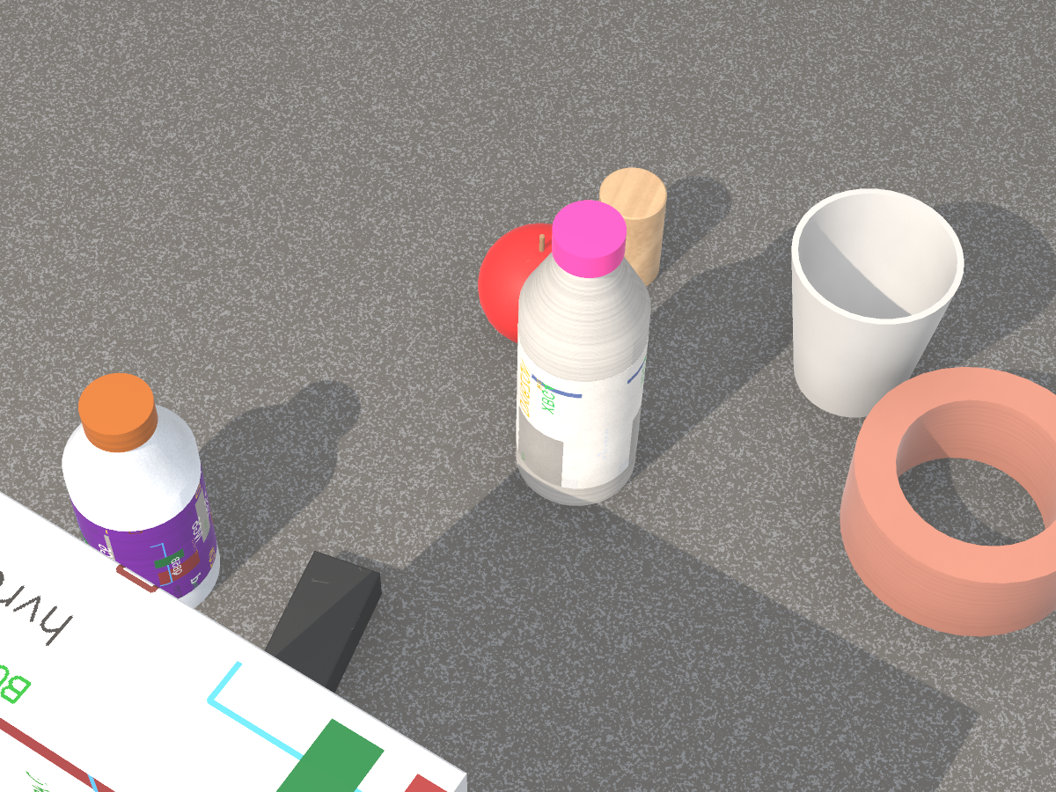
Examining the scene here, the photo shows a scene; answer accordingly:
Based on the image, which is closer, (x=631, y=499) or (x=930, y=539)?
(x=930, y=539)

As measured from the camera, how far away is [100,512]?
2.871 feet

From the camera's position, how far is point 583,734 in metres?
0.921

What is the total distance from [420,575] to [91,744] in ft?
1.231

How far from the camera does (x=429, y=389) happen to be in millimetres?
1021

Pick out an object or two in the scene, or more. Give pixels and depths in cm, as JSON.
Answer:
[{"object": "bottle", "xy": [142, 487], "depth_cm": 87.0}]

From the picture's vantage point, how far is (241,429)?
1.007m

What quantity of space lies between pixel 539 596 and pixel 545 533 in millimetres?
33

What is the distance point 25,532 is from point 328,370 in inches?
15.73

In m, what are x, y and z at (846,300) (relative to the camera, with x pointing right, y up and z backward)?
(0.153, 0.046, -1.028)

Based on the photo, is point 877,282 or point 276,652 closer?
point 276,652

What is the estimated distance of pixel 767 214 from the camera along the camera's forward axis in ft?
3.559

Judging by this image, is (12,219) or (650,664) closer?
(650,664)

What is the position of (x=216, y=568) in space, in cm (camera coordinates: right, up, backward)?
(-13.9, -7.7, -95.6)

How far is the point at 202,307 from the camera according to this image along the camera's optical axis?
41.21 inches

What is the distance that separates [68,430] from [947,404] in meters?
0.407

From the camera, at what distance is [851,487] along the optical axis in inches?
37.44

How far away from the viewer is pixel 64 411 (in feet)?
3.317
